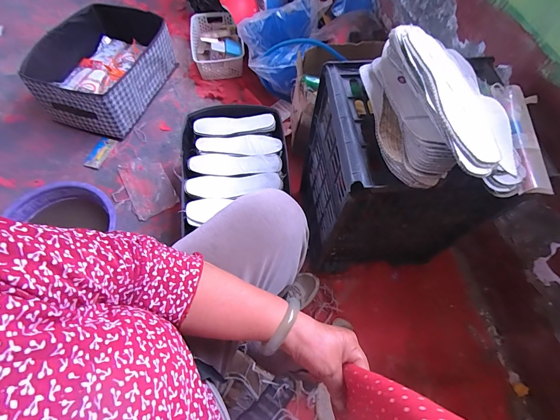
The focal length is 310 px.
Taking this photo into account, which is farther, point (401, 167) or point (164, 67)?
point (164, 67)

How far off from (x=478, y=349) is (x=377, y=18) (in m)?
1.115

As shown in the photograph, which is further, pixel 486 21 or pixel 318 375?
pixel 486 21

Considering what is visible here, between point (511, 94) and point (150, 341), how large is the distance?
2.075 feet

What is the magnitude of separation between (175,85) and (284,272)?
1028 mm

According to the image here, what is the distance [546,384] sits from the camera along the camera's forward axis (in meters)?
0.715

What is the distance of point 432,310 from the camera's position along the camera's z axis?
2.670 feet

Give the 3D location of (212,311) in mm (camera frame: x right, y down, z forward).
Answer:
(-76, 115, 350)

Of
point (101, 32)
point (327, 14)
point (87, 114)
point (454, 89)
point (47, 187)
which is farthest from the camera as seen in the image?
point (101, 32)

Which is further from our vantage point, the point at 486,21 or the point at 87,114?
the point at 87,114

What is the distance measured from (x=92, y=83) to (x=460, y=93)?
3.991 feet

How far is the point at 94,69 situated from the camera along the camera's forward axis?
1.164 metres

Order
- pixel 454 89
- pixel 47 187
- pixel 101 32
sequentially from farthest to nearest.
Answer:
pixel 101 32, pixel 47 187, pixel 454 89

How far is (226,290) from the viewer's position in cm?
36.2

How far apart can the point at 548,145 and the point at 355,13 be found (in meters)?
0.756

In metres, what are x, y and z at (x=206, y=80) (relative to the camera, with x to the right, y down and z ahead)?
(-0.288, -0.510, 1.217)

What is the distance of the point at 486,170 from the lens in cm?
37.0

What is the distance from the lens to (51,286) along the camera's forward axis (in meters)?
0.234

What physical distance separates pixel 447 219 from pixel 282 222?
0.409m

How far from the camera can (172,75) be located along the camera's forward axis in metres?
1.244

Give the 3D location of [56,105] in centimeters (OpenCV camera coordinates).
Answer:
(-75.4, -35.2, 104.4)

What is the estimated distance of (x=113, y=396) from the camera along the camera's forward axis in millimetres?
218

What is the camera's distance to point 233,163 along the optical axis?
83.6 cm
